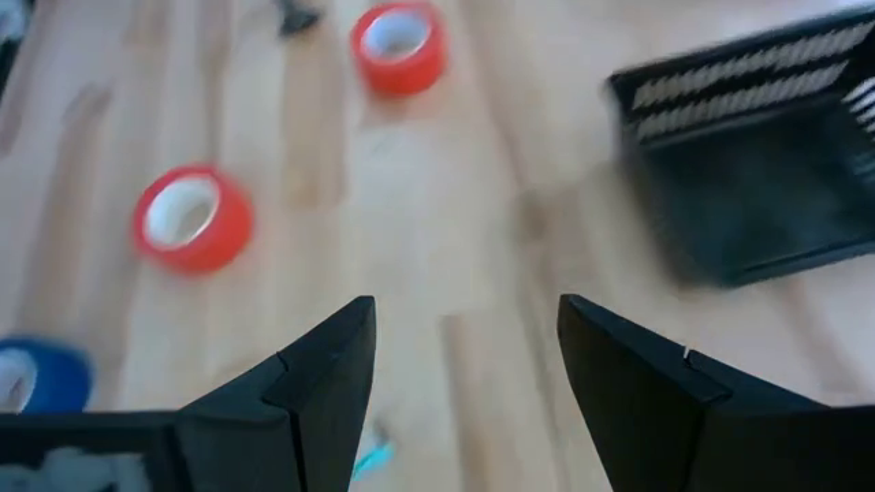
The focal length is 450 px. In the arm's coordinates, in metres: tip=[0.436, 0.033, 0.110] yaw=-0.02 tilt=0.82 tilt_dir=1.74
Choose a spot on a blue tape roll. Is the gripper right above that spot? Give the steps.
Blue tape roll: pixel (62, 383)
Where the gripper would land: (504, 385)
Error right in the picture ≈ -0.223 m
Error up in the picture ≈ 0.000 m
Picture right, in the arm's axes = (cos(yaw), sin(yaw)) = (cos(-0.02), sin(-0.02)) = (1.000, -0.020)
Picture up, in the arm's axes = (-sin(yaw), cos(yaw)) = (0.020, 1.000)
Move = error right × picture right + error up × picture up = -0.223 × (1.000, -0.020) + 0.000 × (0.020, 1.000) = (-0.223, 0.004) m
New position = tip + move = (0.436, 0.033) + (-0.223, 0.004) = (0.213, 0.037) m
Distance to move = √((-0.223)² + 0.004²) = 0.223 m
Lined up (within 0.02 m)? 0.223 ≥ 0.02, so no
